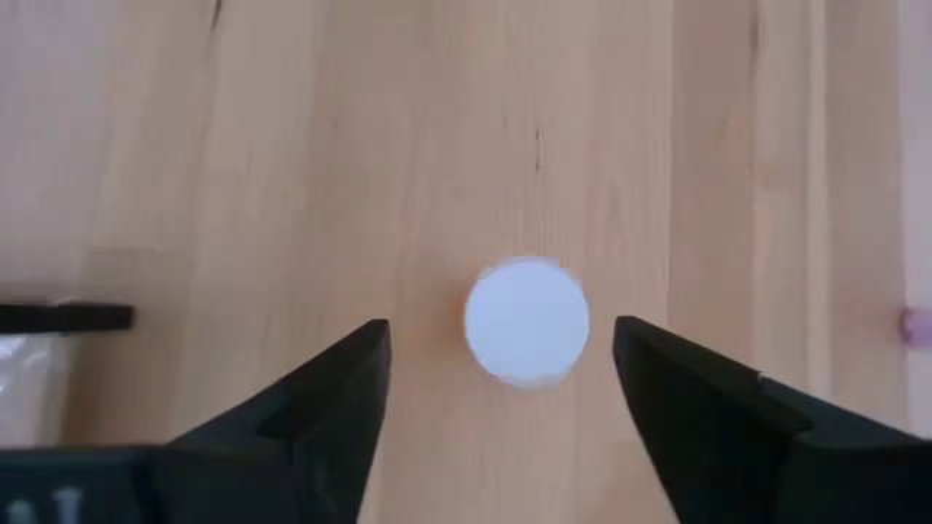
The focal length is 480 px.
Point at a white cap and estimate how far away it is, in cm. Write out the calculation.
Location: (527, 320)
Opposite edges: (526, 256), (526, 389)
Size in pixels = 389 - 256 = 133 px
Physical size ≈ 4.7 cm
Depth = focal length · physical size / size in pixels = 480 · 4.7 / 133 = 17.0 cm
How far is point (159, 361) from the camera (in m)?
0.22
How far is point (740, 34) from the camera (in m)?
0.26
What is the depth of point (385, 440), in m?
0.22
